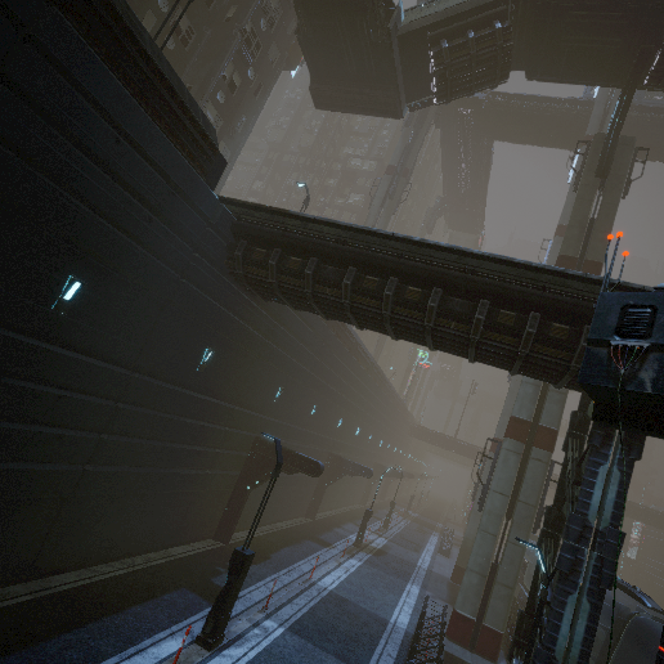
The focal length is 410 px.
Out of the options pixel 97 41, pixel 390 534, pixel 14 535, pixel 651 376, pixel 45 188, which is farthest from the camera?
pixel 390 534

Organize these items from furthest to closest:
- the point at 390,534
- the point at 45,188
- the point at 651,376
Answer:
the point at 390,534 > the point at 45,188 > the point at 651,376

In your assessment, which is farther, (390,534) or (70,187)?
(390,534)

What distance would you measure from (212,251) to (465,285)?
814 cm

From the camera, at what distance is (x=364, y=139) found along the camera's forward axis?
67588mm

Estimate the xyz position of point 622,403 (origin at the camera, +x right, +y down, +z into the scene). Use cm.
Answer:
(365, 90, 489)

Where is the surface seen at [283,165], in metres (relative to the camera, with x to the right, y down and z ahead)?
(-7.61, -27.09, 69.31)

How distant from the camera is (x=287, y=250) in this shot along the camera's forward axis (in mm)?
13721

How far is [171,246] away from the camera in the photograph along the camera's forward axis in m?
12.4

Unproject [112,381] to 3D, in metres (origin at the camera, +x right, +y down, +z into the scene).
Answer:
(-6.01, 1.40, 11.78)

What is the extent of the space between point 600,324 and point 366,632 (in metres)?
15.3

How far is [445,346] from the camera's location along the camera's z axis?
42.5ft

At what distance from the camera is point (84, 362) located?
10864 mm

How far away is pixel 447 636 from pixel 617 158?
84.2 ft

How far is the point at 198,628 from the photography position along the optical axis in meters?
11.6

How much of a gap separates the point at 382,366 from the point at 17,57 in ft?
240

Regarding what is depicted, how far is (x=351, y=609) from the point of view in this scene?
1657cm

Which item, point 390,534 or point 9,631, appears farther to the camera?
point 390,534

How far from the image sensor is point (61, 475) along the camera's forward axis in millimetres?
11116

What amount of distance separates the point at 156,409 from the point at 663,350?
13597mm

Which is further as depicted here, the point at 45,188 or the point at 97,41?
the point at 97,41

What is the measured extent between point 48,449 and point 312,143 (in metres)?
65.7

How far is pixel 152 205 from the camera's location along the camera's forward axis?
11458mm
